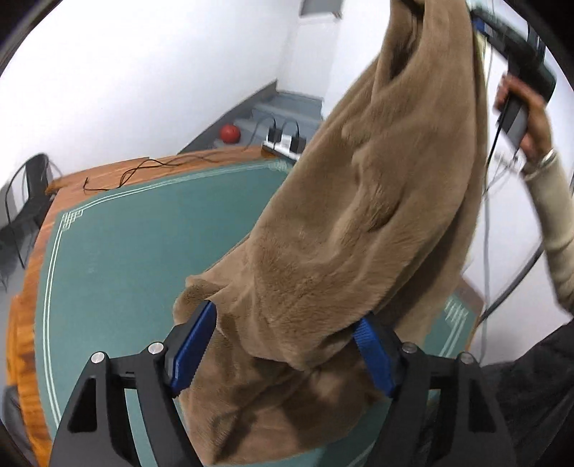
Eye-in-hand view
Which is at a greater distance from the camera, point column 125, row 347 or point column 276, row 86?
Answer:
point column 276, row 86
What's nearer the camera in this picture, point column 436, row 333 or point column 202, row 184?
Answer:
point column 436, row 333
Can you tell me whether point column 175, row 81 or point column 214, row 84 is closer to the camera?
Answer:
point column 175, row 81
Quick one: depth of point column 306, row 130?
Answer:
4.9 ft
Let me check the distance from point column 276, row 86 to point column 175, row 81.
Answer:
3.5 ft
